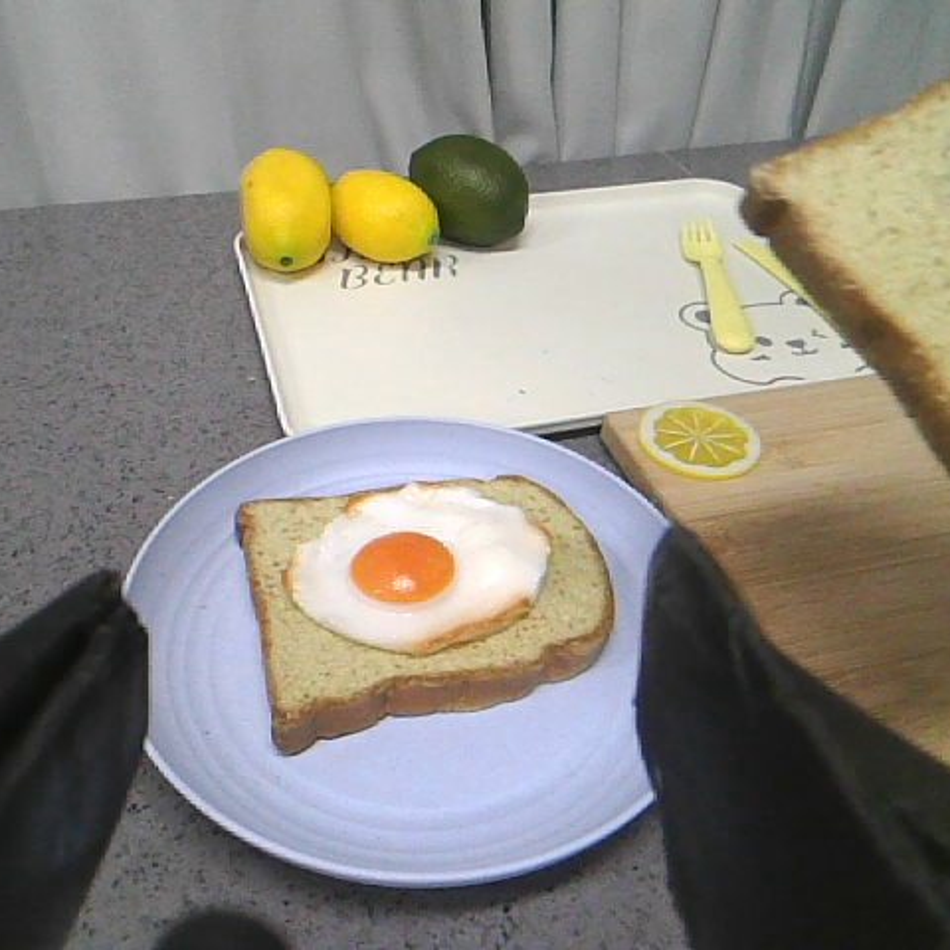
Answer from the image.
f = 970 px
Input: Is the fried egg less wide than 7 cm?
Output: No
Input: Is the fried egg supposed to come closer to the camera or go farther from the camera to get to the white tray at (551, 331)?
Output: Farther
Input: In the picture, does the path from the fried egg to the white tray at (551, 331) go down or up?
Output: Up
